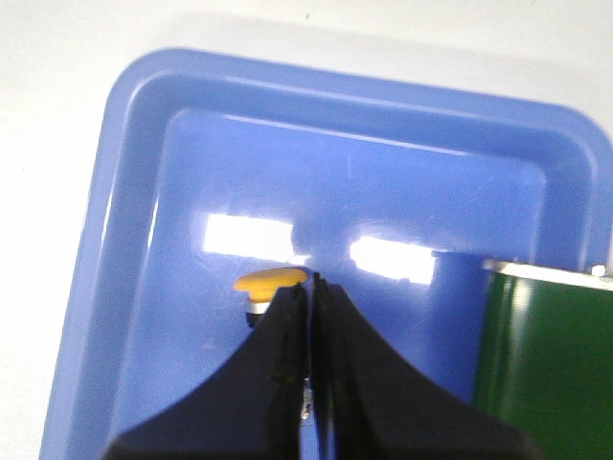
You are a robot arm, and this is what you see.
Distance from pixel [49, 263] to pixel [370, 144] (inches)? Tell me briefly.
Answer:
My estimate is 7.5 inches.
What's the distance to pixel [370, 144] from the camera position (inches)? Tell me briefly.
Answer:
It's roughly 10.3 inches from the lens.
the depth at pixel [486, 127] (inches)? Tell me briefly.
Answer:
The depth is 9.2 inches.
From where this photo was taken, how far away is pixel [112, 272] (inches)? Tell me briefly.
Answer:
It's 9.5 inches away.
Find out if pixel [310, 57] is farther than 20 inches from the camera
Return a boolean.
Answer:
False
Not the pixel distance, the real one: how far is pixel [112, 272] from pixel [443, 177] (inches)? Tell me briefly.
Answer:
It's about 7.1 inches.
